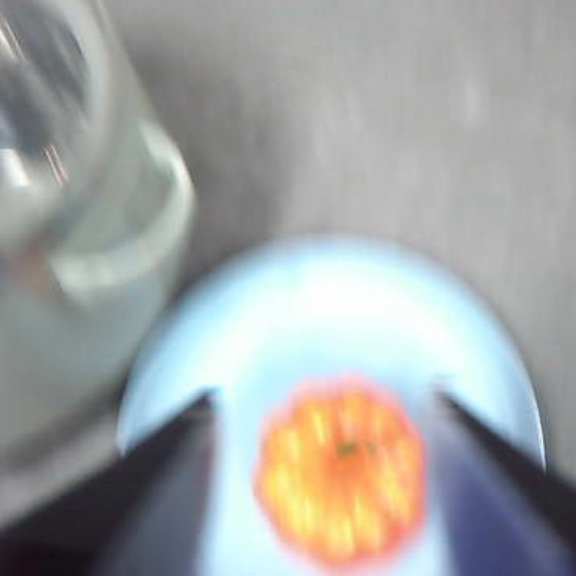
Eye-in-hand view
The breadth of the pumpkin is about 2.8 inches.
Seen from the camera, the pumpkin lies at a depth of 11.6 inches.
